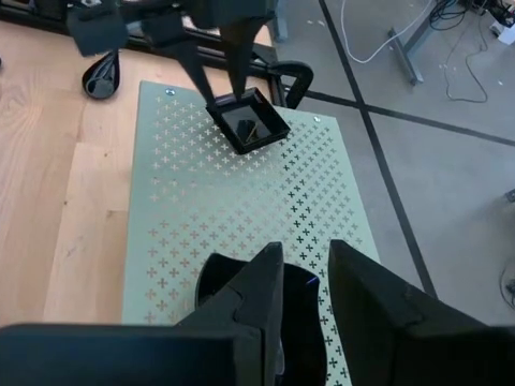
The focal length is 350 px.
In 3D, how far are the fingertips from the small black square plate at (249, 121)? -> 25.7 centimetres, roughly.
